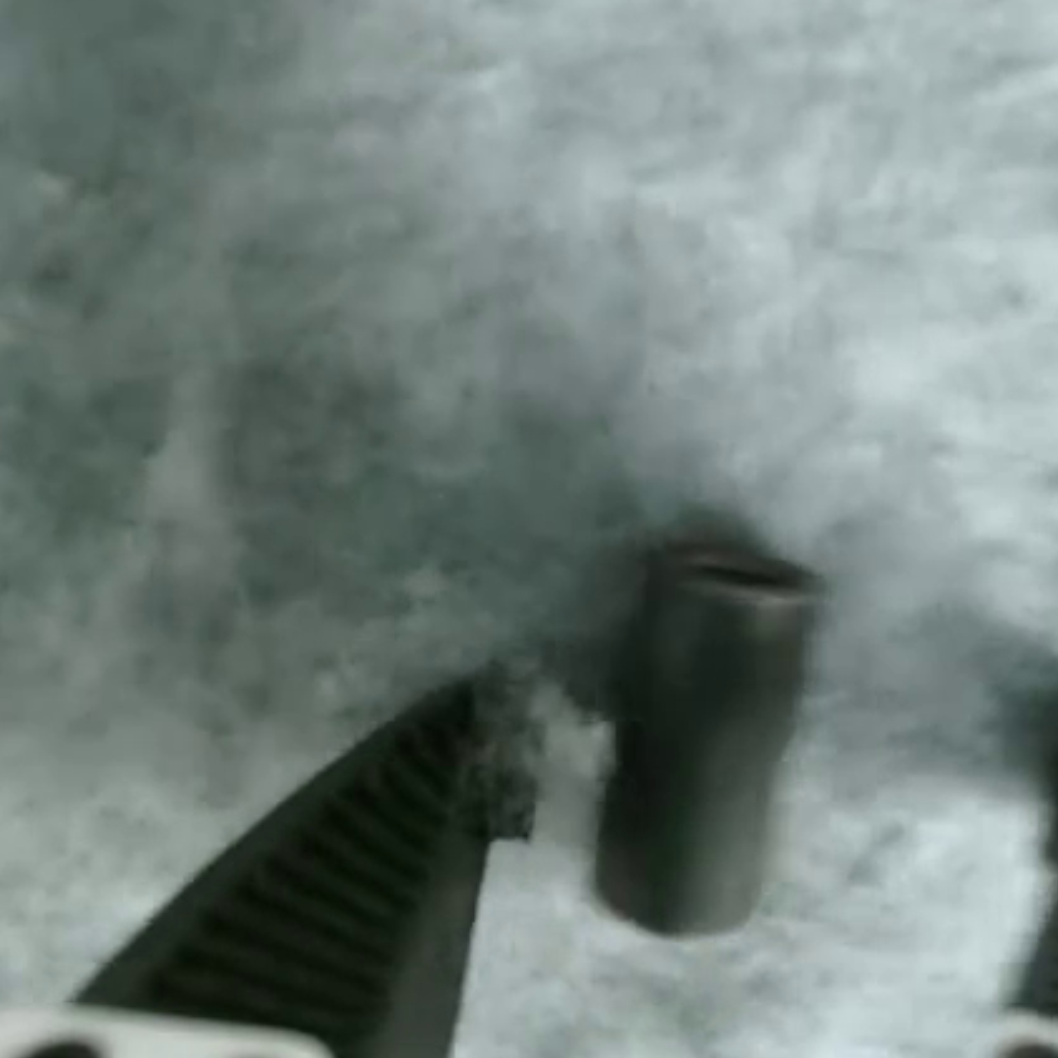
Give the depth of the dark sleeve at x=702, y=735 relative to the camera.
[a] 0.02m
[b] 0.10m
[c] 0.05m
[b]

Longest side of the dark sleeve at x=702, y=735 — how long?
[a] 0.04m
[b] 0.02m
[a]

